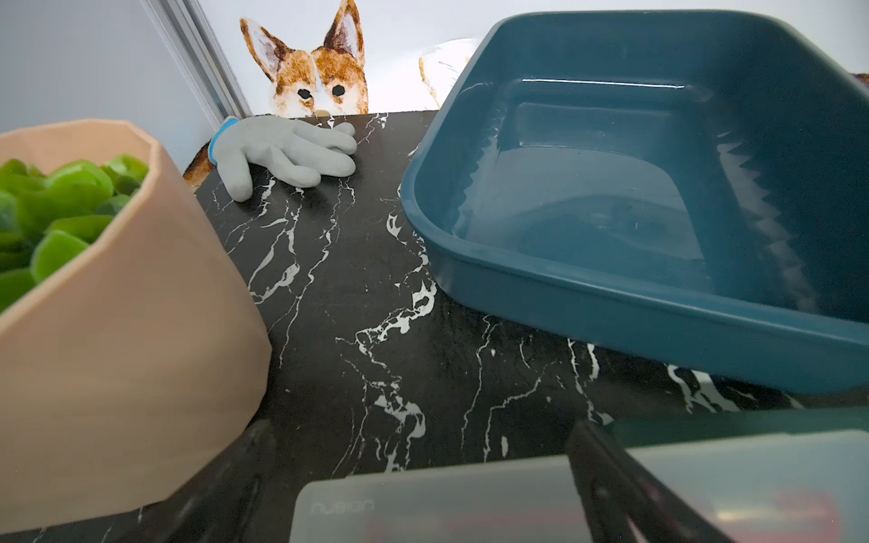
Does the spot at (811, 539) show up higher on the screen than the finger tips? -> No.
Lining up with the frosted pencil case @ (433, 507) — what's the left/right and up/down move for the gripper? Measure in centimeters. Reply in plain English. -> 0.3 cm to the right and 3.8 cm down in the gripper's own frame.
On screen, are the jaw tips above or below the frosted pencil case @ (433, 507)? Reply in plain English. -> The jaw tips appear above the frosted pencil case @ (433, 507) in the picture.
